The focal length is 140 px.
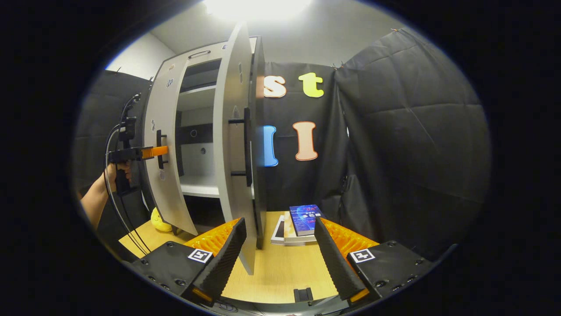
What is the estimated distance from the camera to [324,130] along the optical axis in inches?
11.91

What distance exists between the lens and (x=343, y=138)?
296 millimetres

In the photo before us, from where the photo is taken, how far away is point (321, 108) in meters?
0.297

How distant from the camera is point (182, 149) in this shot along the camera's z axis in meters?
0.231

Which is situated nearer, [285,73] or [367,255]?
[367,255]

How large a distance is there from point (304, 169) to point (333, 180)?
0.073m

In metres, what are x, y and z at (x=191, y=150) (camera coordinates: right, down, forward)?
(-0.175, -0.024, 0.233)

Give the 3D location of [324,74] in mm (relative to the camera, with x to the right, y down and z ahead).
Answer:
(111, -254, 285)

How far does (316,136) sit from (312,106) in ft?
0.265

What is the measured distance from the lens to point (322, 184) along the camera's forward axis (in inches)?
12.27

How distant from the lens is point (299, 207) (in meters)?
0.244

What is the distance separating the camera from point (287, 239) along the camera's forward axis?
7.27 inches

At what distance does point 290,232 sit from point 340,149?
22.5cm

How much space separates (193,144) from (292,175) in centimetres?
22.3

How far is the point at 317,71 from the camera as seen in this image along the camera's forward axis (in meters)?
0.285
